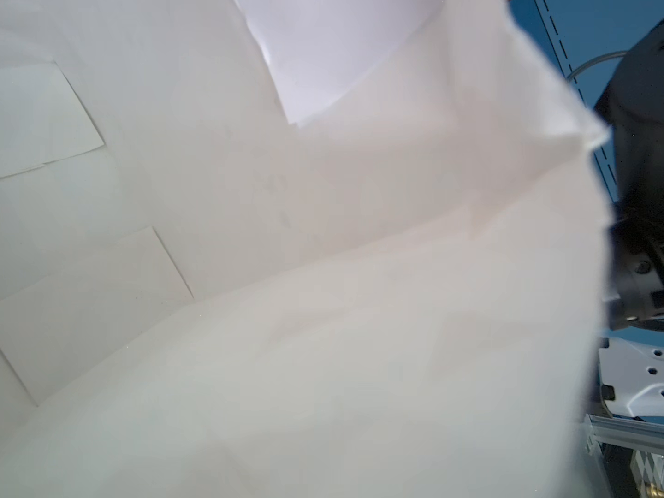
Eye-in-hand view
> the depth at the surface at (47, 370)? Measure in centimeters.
Roughly 20.9 cm
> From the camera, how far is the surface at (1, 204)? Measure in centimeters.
Roughly 21.5 cm
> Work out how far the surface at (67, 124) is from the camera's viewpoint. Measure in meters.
Roughly 0.239 m
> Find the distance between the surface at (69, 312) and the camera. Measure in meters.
Roughly 0.225 m
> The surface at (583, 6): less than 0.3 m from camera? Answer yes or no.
No
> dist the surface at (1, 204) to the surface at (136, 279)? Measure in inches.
Roughly 4.1 in
